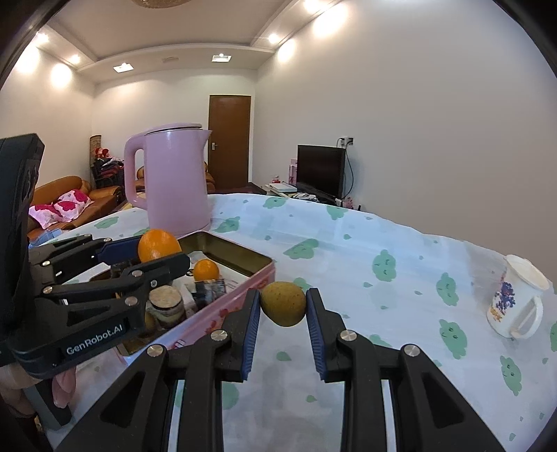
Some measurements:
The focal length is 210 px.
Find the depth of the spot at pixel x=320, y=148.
I'd say 185.9 centimetres.
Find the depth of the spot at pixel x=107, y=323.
I'd say 6.5 centimetres.
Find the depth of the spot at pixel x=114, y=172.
I'd say 278.4 centimetres.
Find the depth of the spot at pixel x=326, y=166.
I'd say 183.1 centimetres.
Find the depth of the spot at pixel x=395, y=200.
I'd say 134.4 centimetres.
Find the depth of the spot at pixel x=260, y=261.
I'd say 27.0 centimetres.
